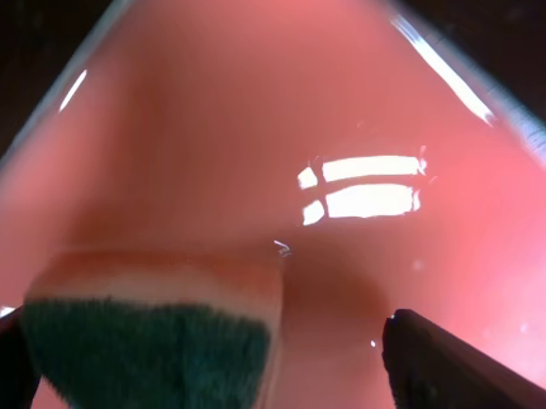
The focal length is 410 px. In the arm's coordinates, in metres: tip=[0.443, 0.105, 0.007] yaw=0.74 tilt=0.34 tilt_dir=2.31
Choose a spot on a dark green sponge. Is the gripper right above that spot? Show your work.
Dark green sponge: at (127, 356)
Going straight down, the gripper lands at: (212, 327)
Gap right in the image: about -0.017 m
Gap up in the image: about 0.001 m
Image right, in the arm's axes = (cos(yaw), sin(yaw)) = (cos(0.74), sin(0.74)) = (0.738, 0.674)
Image up, in the arm's axes = (-sin(yaw), cos(yaw)) = (-0.674, 0.738)
Move = gap right * image right + gap up * image up = -0.017 * (0.738, 0.674) + 0.001 * (-0.674, 0.738) = (-0.013, -0.011) m
Target = tip + move = (0.443, 0.105) + (-0.013, -0.011) = (0.430, 0.094) m
Distance to move = sqrt((-0.013)^2 + (-0.011)^2) = 0.017 m
Lined up (within 0.02 m)? 0.017 < 0.02, so yes
